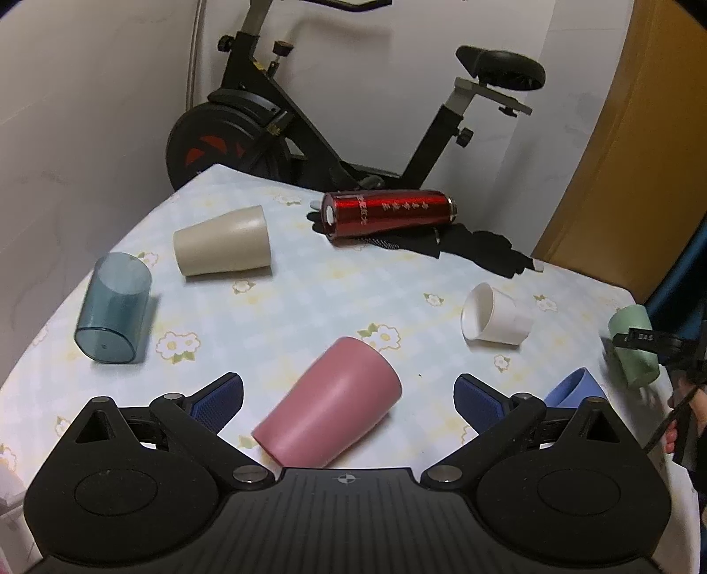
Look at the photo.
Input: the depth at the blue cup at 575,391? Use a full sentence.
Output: The distance from the camera to the blue cup at 575,391 is 25.1 cm.
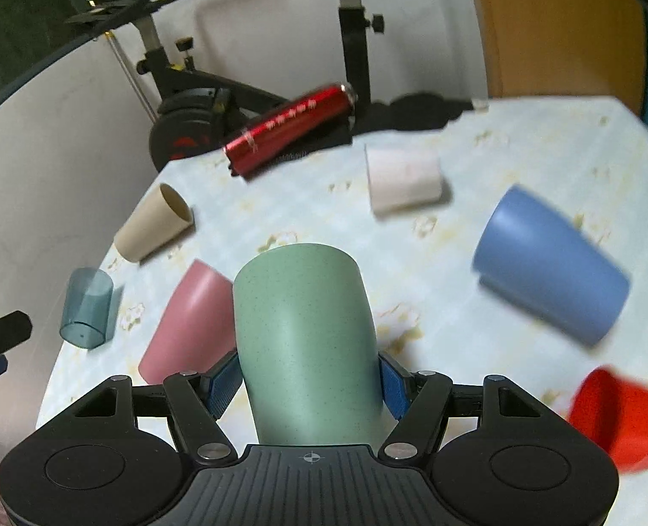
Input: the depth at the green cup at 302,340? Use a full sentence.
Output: The distance from the camera to the green cup at 302,340 is 10.9 cm.
